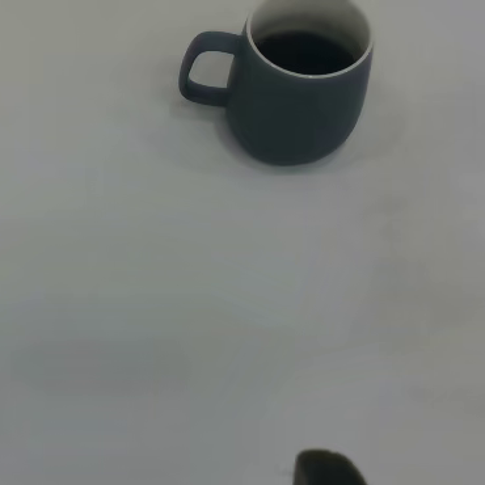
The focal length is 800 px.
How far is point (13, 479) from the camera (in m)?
0.477
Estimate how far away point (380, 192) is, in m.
0.562
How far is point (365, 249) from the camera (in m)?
0.542
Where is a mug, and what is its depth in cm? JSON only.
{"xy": [298, 85], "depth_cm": 49.6}
